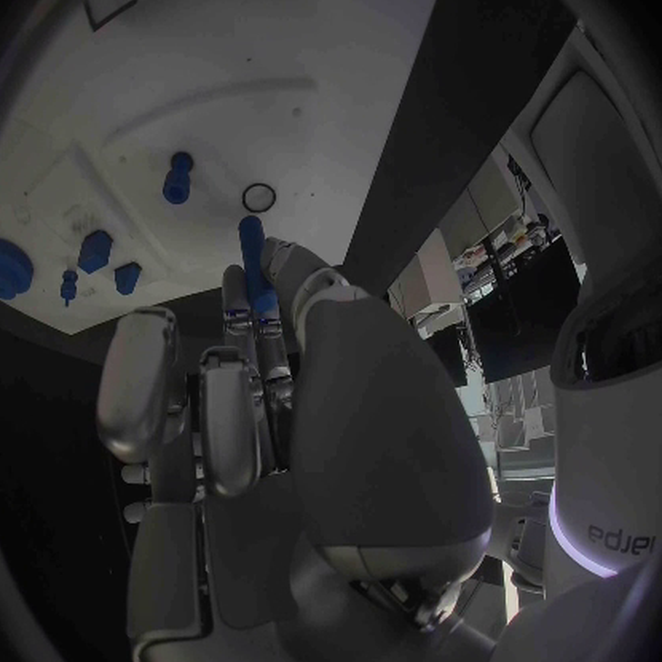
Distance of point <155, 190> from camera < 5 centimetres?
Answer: no
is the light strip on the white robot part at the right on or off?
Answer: on, glowing pale purple
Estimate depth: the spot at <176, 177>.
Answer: about 7.6 centimetres
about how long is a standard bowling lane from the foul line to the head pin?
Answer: it's about 18 metres, or 60 feet.
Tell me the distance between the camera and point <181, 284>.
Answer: about 17.9 centimetres
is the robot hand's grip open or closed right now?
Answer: closed on a blue object
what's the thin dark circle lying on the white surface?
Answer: it's a thin black ring, or a ring-shaped outline, on the white surface.
